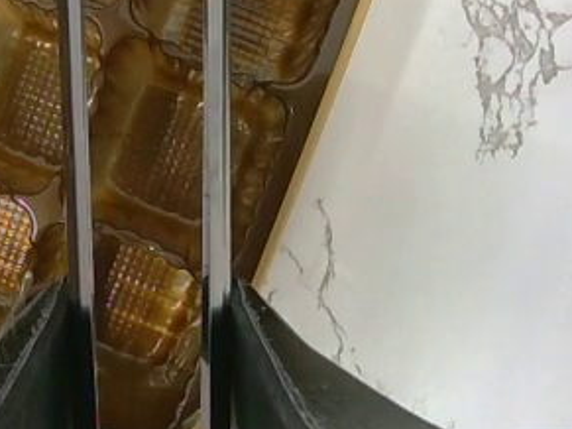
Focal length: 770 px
Depth of the spot at column 315, row 398 from the viewer? Answer: ~9.3cm
Looking at this photo, what's the depth of the spot at column 48, row 178? Answer: ~20.0cm
Is the spot at column 278, row 166 or is the spot at column 486, row 254 the farther one from the camera? Answer: The spot at column 486, row 254
depth of the spot at column 274, row 266 Answer: ~22.0cm
what is distance between the spot at column 278, row 166 and the spot at column 315, row 398 Answer: ~7.8cm
Please tell me the depth of the spot at column 14, row 46 as seen from the camera. Answer: ~20.1cm
How far from the camera would you say the spot at column 368, row 164 is? Answer: ~22.1cm
